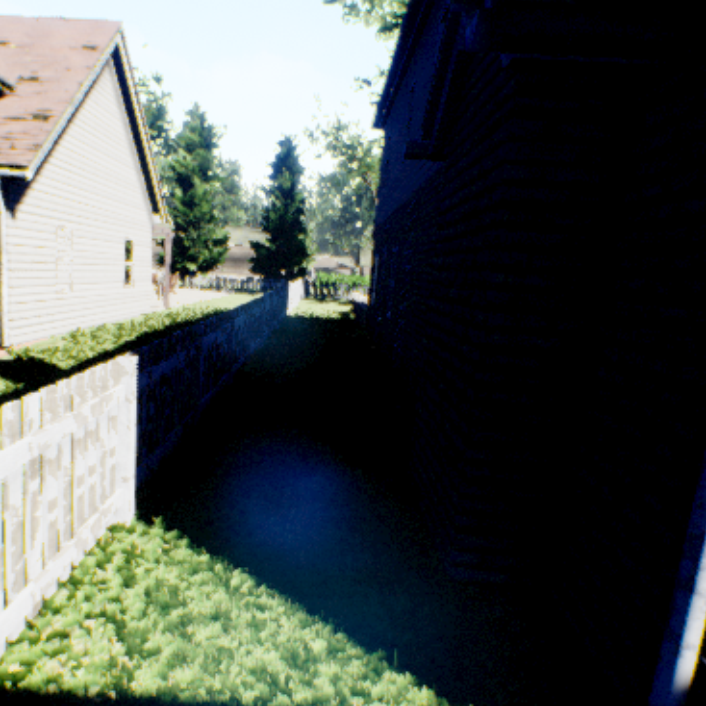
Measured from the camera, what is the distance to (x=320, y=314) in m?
29.4

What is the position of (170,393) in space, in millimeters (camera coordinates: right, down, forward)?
(-1863, 417, 5996)

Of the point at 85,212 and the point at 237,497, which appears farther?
the point at 85,212

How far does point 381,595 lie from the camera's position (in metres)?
3.97

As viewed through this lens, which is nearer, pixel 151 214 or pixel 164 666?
pixel 164 666

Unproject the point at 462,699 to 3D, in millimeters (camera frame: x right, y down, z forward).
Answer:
(540, 1762, 3080)

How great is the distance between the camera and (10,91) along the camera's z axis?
13113 millimetres

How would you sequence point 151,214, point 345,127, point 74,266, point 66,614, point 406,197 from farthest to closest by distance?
point 345,127 > point 151,214 > point 74,266 > point 406,197 > point 66,614

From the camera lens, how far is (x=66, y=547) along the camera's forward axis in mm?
3416

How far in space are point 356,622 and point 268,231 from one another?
48.6 m

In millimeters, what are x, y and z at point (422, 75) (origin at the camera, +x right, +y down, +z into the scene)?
(1229, -5320, 12712)

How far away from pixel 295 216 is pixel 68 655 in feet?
157

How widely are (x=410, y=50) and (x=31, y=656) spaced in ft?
46.7

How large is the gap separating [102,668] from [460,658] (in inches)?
76.2

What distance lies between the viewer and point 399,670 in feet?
10.5

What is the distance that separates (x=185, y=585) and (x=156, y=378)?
2074mm

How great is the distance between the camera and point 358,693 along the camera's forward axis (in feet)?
9.59

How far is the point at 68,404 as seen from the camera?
3.39 metres

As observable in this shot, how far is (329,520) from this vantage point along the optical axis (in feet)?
15.7

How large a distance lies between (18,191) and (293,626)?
457 inches

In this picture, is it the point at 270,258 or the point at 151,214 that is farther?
the point at 270,258

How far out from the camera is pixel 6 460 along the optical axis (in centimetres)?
261

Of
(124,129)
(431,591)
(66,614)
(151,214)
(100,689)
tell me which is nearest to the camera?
(100,689)
